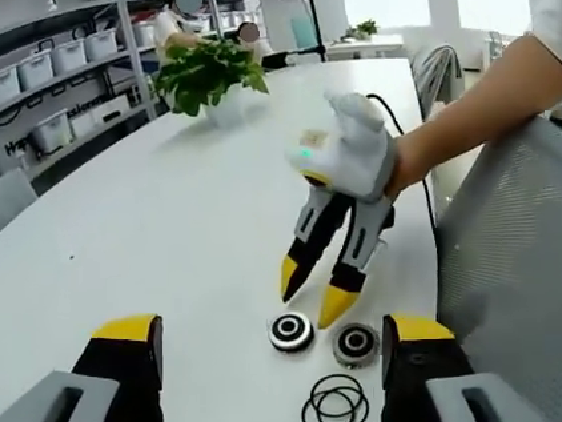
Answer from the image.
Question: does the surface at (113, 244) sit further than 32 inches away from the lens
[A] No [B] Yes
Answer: A

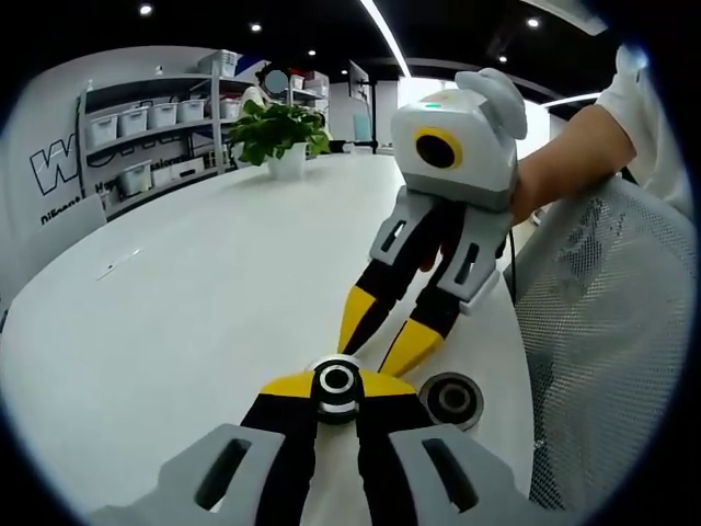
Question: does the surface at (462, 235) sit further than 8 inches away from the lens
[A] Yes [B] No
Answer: B

